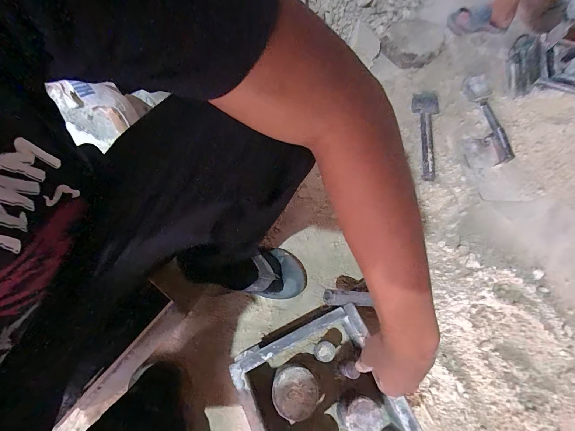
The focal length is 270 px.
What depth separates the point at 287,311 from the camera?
585mm

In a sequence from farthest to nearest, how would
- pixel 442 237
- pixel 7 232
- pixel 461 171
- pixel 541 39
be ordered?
pixel 541 39
pixel 461 171
pixel 442 237
pixel 7 232

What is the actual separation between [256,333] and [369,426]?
0.839 ft

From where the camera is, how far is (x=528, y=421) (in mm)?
531

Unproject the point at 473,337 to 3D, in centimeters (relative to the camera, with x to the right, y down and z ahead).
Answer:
(39.3, 25.9, 56.1)

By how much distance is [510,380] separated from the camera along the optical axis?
54.9cm

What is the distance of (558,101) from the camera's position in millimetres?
766

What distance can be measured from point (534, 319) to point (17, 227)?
33.57 inches

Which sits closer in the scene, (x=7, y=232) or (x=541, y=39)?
(x=7, y=232)

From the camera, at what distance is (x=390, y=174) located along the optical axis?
21.5 cm

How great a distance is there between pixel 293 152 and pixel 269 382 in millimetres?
428

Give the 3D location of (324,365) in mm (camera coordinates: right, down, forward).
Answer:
(68, 278, 494)

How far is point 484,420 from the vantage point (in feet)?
1.75

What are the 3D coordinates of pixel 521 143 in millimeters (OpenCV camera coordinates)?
(688, -213, 781)

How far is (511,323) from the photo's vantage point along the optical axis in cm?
58.2

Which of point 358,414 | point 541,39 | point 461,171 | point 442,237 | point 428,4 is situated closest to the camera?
point 358,414

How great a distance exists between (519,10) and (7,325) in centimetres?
165.2

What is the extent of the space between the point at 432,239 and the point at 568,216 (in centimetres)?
42.2

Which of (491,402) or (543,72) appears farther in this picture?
(543,72)

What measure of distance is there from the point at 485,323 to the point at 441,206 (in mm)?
283

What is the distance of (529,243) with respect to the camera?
0.69 m

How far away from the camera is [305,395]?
427 millimetres

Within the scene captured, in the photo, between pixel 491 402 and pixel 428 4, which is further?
pixel 428 4
